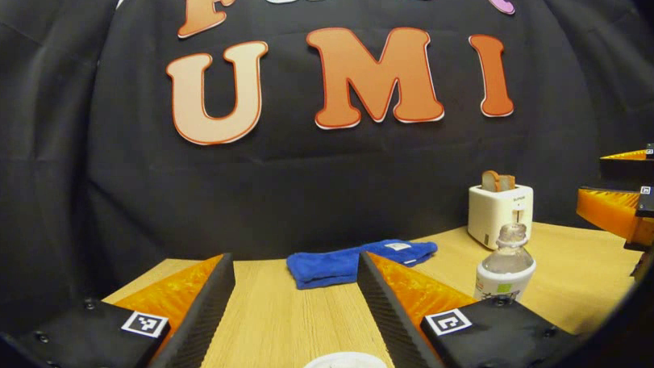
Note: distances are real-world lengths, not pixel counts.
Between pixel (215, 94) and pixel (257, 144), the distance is 201 millimeters.
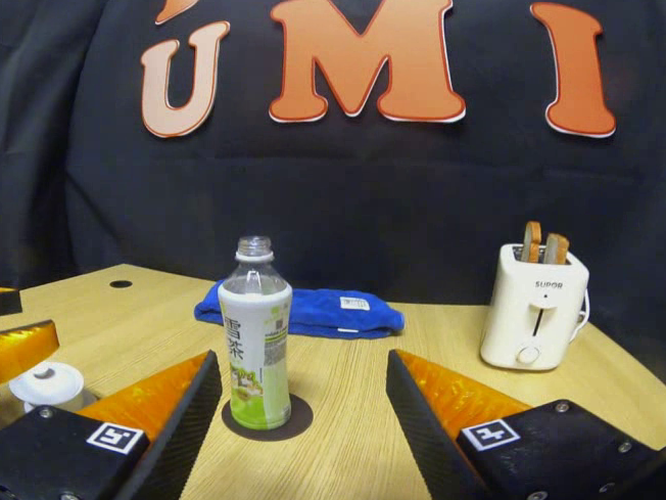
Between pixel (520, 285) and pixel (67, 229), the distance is 1162 millimeters.
